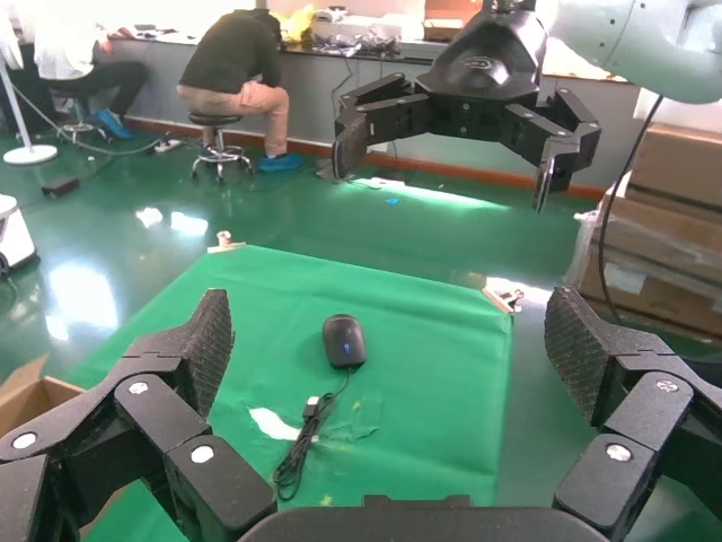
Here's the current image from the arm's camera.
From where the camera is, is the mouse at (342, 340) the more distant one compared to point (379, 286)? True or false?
False
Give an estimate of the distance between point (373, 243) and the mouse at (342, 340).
Somewhere around 2330 mm.
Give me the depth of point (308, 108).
Roughly 4185 mm.
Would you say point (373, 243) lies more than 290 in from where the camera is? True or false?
False
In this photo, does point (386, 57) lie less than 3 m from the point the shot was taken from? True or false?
False
